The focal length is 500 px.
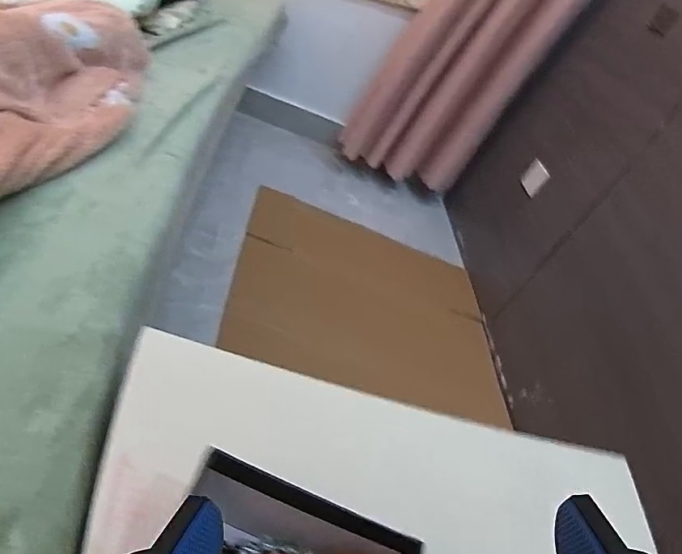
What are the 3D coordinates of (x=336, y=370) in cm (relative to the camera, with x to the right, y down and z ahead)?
(-0.9, 18.2, 96.9)

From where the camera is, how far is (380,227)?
4.818 ft

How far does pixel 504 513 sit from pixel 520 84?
1.50m

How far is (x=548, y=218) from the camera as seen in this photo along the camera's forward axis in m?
1.22

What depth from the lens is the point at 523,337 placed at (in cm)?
114.4

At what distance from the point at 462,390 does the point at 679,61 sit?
973mm

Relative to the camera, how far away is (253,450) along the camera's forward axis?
260mm

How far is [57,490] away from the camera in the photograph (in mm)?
198

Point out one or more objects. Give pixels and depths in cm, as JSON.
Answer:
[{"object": "cream table", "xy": [383, 418], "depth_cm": 31.9}, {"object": "pink curtain", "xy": [496, 6], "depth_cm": 128.7}, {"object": "green sheet", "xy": [2, 370], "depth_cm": 22.3}]

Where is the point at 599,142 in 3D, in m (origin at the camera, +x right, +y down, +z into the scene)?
(0.640, -0.368, 1.122)

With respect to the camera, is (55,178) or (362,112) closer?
(55,178)

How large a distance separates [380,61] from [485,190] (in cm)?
55.4

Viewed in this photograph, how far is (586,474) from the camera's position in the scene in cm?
36.5

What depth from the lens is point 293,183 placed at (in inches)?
56.65

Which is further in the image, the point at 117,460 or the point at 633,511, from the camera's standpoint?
the point at 633,511

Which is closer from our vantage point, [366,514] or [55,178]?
[366,514]

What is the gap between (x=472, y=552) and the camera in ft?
0.87

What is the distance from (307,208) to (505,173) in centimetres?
62.9
